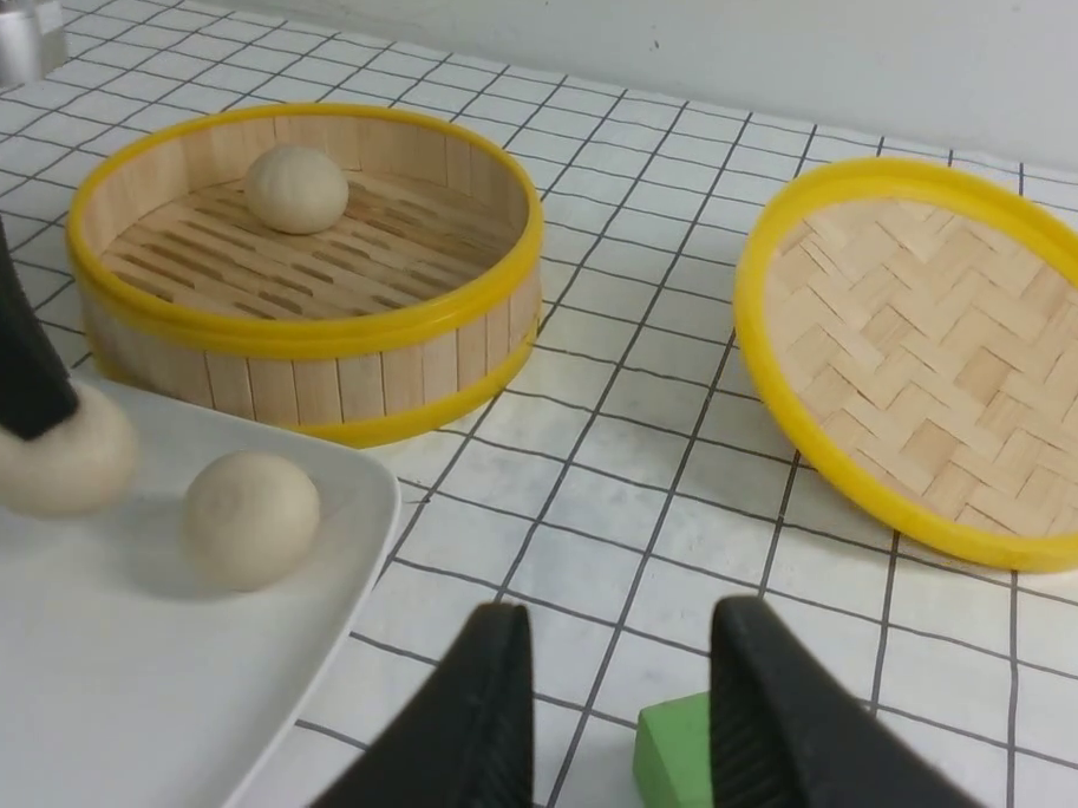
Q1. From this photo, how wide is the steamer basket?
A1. 20.4 centimeters

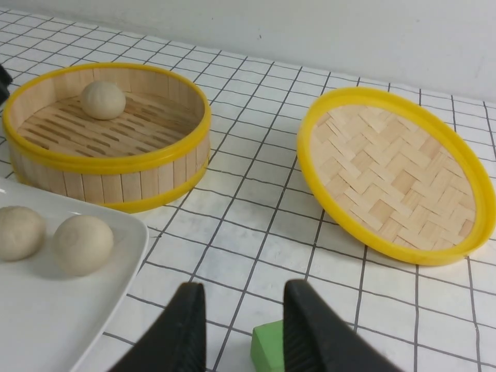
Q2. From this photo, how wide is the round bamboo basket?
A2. 20.4 centimeters

